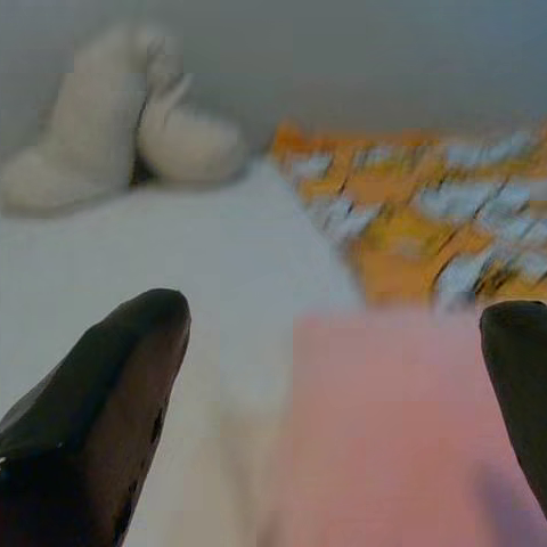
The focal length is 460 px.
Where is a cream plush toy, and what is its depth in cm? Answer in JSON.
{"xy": [129, 71], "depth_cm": 81.8}
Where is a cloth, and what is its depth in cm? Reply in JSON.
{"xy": [448, 221], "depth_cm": 62.7}
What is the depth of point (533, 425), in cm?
8.2
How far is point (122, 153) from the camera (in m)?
0.857
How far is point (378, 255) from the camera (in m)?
0.558
